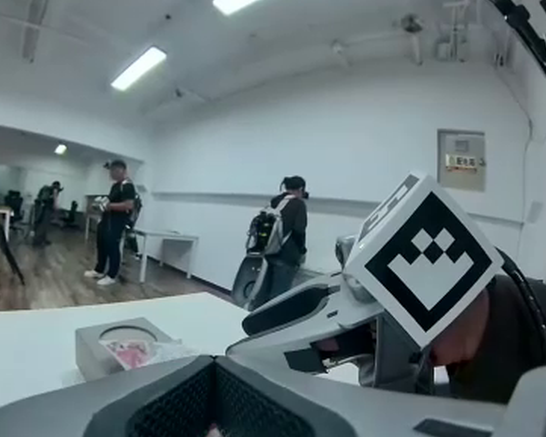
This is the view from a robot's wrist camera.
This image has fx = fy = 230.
- Who's closer to the camera, the spot at pixel (229, 233) or the spot at pixel (304, 416)?
[a] the spot at pixel (229, 233)
[b] the spot at pixel (304, 416)
- [b]
- Please compare the spot at pixel (26, 271) and the spot at pixel (183, 141) and say which is nearer to the camera.
[a] the spot at pixel (26, 271)
[b] the spot at pixel (183, 141)
- [a]
- Quick one: depth of the spot at pixel (245, 108)?
[a] 6.7 metres
[b] 14.2 metres
[c] 30.1 metres
[d] 3.2 metres
- [d]
- How long would a straight line from the spot at pixel (83, 263) to the spot at pixel (304, 416) be?
[a] 7.4 metres
[b] 4.0 metres
[c] 26.0 metres
[d] 13.9 metres
- [b]
- What's the distance from my viewpoint to the spot at pixel (226, 62)?
[a] 4.7 metres
[b] 2.8 metres
- [b]
